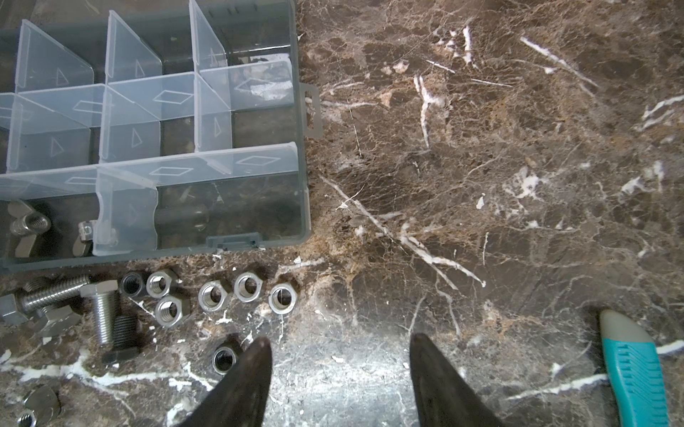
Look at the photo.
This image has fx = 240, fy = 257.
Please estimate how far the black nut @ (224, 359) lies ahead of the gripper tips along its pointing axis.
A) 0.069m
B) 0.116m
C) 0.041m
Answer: A) 0.069m
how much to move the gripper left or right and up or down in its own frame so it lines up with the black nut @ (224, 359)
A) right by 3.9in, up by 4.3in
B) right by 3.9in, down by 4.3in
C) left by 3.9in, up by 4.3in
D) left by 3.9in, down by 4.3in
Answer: D) left by 3.9in, down by 4.3in
